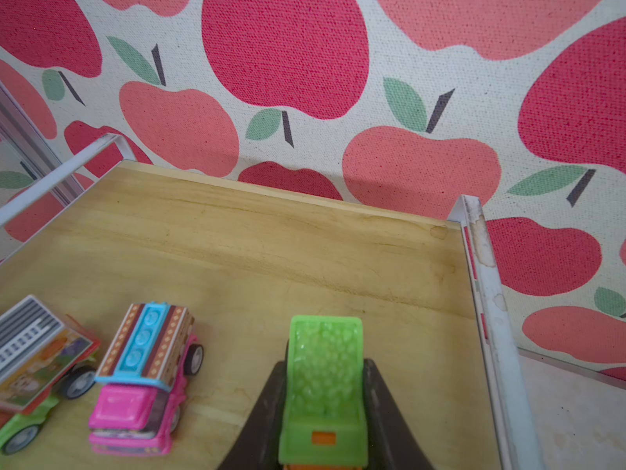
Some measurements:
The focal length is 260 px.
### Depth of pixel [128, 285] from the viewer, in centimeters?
about 16.4 centimeters

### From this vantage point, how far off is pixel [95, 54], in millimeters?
about 346 millimeters

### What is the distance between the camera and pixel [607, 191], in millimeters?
about 276 millimeters

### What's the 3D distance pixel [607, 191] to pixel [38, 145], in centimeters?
about 87.0 centimeters

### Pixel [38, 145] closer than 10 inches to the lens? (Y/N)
N

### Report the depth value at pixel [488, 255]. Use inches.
about 5.8 inches

